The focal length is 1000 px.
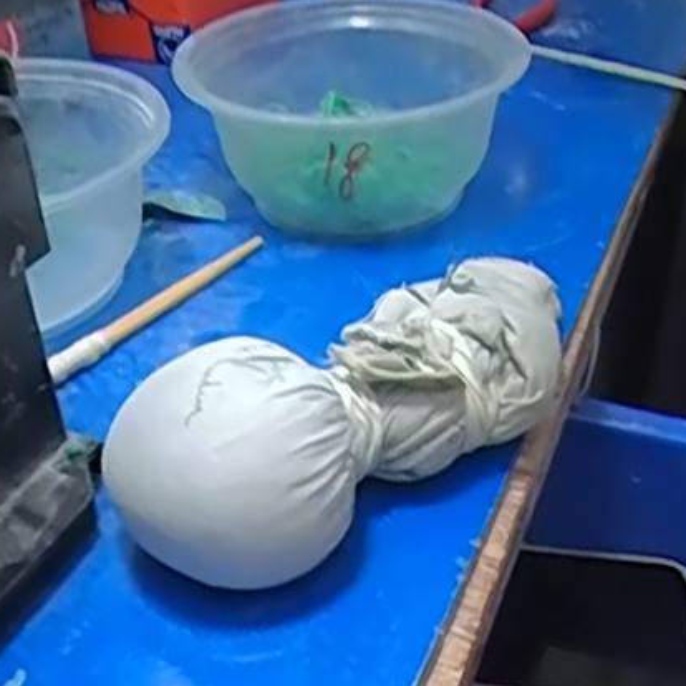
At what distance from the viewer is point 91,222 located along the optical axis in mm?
365

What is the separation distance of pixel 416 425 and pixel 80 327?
0.147m

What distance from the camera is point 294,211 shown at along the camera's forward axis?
0.386 metres

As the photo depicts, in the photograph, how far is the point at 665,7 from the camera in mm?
578

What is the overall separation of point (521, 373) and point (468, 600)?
6.2 centimetres

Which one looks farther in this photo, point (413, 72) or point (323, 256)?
point (413, 72)

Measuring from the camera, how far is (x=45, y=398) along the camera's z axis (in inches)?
10.44

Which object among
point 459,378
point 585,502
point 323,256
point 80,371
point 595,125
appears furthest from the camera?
point 595,125

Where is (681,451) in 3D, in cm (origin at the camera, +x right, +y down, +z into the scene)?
(13.2, 4.2, 38.8)

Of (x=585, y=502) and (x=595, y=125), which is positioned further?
(x=595, y=125)

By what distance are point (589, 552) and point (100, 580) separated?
0.771 ft

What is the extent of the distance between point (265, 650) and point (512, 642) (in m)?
0.249

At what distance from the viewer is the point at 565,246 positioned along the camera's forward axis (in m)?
0.381

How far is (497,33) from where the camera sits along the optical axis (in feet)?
1.310

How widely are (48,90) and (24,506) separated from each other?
19.4 cm

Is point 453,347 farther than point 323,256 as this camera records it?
No

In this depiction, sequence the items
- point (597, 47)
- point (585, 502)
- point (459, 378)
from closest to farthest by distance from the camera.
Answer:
point (459, 378), point (585, 502), point (597, 47)

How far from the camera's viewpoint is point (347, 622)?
0.244m

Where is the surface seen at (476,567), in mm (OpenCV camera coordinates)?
(35, 58, 261)

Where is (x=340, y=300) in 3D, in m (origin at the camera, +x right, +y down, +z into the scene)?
(-0.001, -0.015, 0.357)

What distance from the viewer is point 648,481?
402 millimetres

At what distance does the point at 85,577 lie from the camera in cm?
25.9

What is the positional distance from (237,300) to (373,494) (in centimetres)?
11.1
